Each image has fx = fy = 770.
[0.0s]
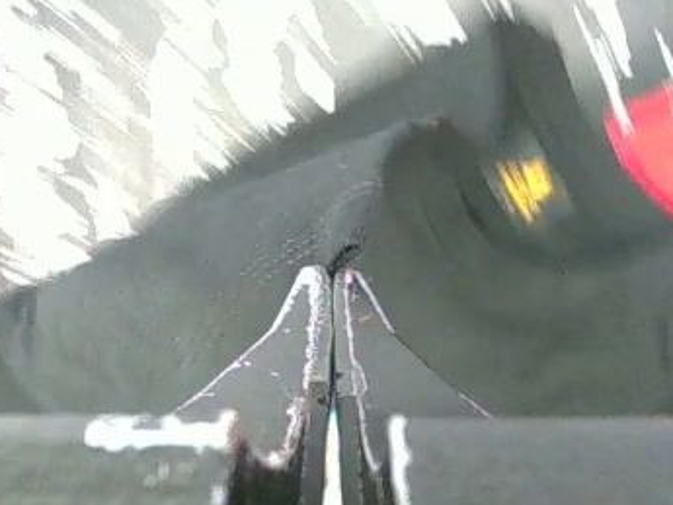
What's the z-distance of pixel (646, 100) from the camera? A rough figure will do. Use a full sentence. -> The picture puts pixel (646, 100) at a depth of 45 cm.
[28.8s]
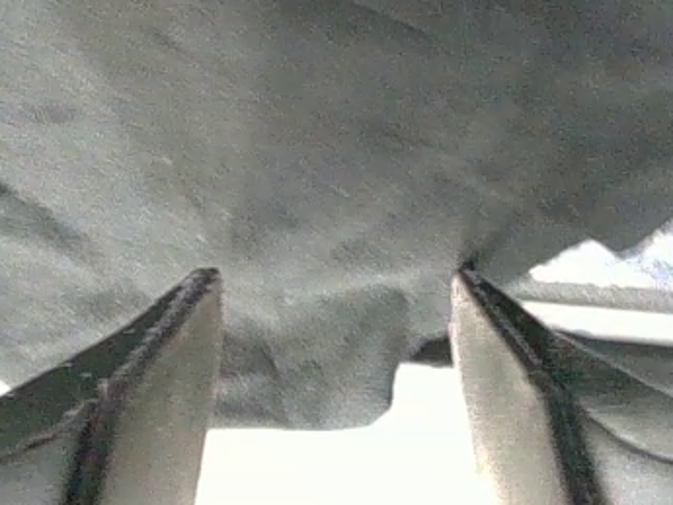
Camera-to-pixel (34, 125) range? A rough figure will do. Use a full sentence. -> In camera coordinates, pixel (34, 125) has a depth of 14 cm.
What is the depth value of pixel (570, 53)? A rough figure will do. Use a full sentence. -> From the lens, pixel (570, 53) is about 10 cm away.
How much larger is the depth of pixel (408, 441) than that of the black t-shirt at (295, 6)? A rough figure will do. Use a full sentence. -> Relative to the camera, pixel (408, 441) is deeper than the black t-shirt at (295, 6) by 11 cm.
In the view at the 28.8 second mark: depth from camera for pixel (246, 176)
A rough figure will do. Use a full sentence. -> Pixel (246, 176) appears at a camera distance of 14 cm.
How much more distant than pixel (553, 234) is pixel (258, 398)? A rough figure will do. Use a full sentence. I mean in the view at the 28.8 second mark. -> Seen from the camera, pixel (258, 398) lies further off than pixel (553, 234) by about 5 cm.
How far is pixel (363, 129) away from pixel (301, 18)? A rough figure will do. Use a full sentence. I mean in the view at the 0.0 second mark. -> The direct distance between pixel (363, 129) and pixel (301, 18) works out to 11 cm.
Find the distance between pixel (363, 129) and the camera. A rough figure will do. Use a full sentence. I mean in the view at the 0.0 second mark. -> Pixel (363, 129) is at a depth of 52 cm.
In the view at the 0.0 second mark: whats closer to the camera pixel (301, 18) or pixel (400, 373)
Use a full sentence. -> The nearer to the camera, of pixel (301, 18) and pixel (400, 373), is pixel (400, 373).
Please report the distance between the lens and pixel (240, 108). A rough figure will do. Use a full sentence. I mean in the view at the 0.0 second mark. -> The estimated depth of pixel (240, 108) from the camera is 56 cm.
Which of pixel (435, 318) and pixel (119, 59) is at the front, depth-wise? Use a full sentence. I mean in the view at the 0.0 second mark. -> Of the two, pixel (435, 318) and pixel (119, 59), the one nearest the camera is pixel (435, 318).
